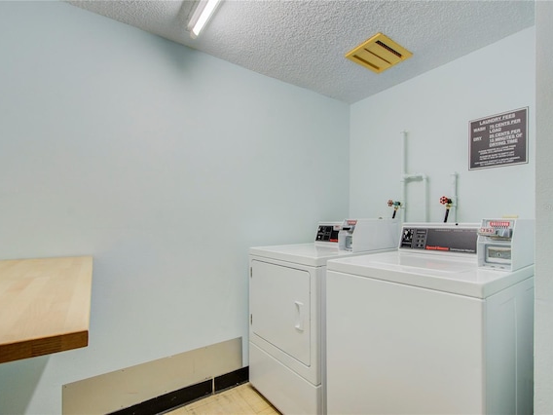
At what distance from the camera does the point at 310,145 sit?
2.60 m

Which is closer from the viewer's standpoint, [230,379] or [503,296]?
[503,296]

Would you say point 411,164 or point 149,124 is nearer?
point 149,124

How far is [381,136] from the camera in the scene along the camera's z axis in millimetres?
2627

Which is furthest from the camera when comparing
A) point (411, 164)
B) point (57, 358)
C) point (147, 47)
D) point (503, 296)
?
point (411, 164)

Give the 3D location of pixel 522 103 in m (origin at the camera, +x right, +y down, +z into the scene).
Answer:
(1.54, -0.65, 1.80)

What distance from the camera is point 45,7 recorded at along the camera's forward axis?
1.48 m

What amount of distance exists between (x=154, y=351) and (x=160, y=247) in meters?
0.65

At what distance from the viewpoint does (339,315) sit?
137 cm

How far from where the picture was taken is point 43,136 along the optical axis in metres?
1.46

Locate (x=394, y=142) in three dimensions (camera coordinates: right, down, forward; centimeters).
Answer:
(104, -57, 251)

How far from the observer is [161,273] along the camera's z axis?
1.80m

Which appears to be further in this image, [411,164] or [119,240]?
[411,164]

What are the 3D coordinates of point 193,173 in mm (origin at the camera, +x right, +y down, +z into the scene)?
(-585, -235, 1939)

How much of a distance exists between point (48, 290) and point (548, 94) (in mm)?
1644

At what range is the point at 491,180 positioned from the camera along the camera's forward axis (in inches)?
76.7

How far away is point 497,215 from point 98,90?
265 cm

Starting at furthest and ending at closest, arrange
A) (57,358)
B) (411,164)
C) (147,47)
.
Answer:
(411,164) > (147,47) > (57,358)

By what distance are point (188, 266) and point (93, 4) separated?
64.6 inches

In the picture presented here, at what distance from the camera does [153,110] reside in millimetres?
1796

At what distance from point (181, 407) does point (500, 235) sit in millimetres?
2067

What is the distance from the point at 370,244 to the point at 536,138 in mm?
1210

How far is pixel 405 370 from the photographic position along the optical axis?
1108 mm
